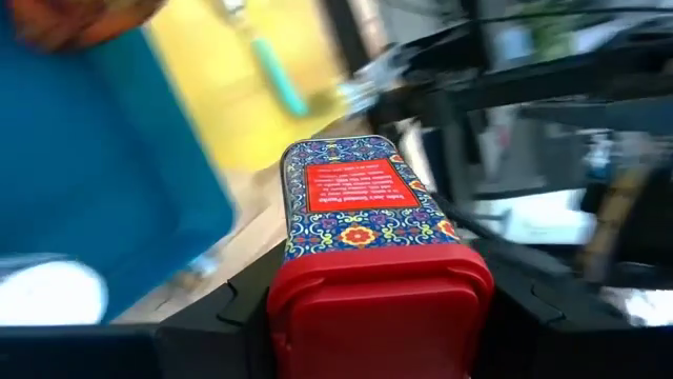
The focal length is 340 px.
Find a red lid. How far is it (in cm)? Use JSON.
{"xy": [376, 310], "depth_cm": 6.5}
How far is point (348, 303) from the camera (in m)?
0.064
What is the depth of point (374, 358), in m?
0.071
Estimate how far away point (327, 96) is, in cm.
46.2
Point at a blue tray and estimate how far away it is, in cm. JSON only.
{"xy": [113, 199], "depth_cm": 28.3}
